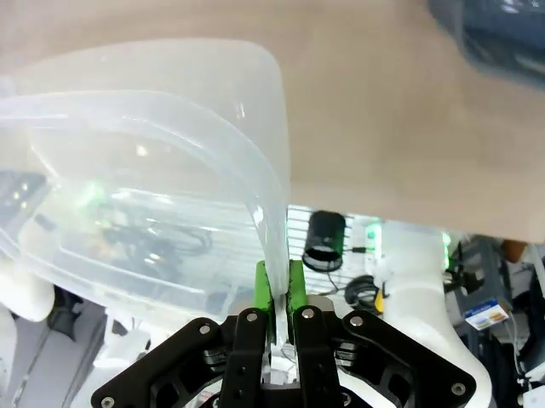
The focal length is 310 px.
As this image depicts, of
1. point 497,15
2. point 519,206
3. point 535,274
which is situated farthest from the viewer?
point 535,274

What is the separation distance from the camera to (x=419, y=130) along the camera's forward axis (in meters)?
0.309

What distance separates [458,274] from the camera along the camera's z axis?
1.946 feet

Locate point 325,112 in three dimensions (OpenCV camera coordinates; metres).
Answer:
(0.058, -0.107, 0.324)

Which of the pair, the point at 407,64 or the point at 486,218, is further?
the point at 486,218

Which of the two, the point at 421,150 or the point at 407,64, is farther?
the point at 421,150

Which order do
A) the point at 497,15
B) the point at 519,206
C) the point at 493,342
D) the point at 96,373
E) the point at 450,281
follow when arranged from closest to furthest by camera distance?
1. the point at 497,15
2. the point at 519,206
3. the point at 450,281
4. the point at 96,373
5. the point at 493,342

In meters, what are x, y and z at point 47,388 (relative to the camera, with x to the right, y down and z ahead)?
(-2.314, 1.828, 2.164)

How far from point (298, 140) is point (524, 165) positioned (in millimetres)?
295

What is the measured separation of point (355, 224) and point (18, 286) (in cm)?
71.9

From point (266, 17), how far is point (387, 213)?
0.288 m

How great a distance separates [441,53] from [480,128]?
0.101 m

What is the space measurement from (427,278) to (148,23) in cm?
53.3

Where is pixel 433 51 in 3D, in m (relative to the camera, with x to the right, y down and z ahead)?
(0.158, -0.156, 0.247)

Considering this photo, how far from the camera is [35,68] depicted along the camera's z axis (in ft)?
1.124

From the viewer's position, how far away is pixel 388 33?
24.8 centimetres

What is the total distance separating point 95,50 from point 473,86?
0.449 metres

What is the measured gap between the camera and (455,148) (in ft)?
1.020

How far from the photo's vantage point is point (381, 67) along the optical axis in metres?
0.274

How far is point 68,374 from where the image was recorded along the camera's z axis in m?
2.292

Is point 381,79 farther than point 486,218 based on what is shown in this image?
No

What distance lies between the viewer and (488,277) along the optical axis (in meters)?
1.283

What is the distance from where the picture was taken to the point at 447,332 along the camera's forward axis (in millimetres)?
381
